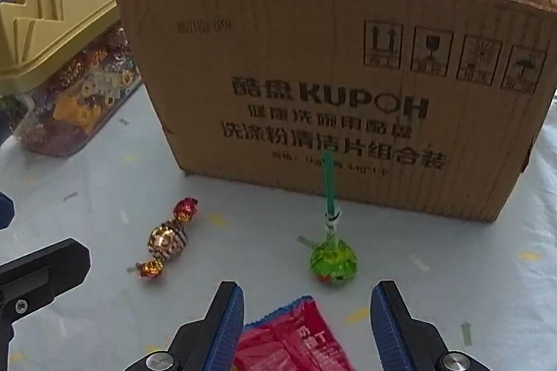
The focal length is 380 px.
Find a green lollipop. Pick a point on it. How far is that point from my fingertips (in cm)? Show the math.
Where the fingertips would meet: pixel (310, 293), depth ≈ 12.9 cm
Green lollipop: pixel (333, 260), depth ≈ 19.8 cm
Forward = object depth − fingertip depth = 19.8 − 12.9 = 6.9 cm
Right of the fingertips ≈ 1.3 cm
Down from the fingertips ≈ 0.1 cm
Straight-line distance = √(forward² + right² + down²) = √(6.9² + 1.3² + 0.1²) = 7.0 cm
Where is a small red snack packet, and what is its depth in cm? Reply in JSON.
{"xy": [289, 359], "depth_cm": 16.9}
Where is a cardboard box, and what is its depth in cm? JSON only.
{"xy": [414, 53], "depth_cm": 15.0}
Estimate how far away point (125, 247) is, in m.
0.237
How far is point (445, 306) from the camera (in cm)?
19.5
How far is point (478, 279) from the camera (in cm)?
20.3
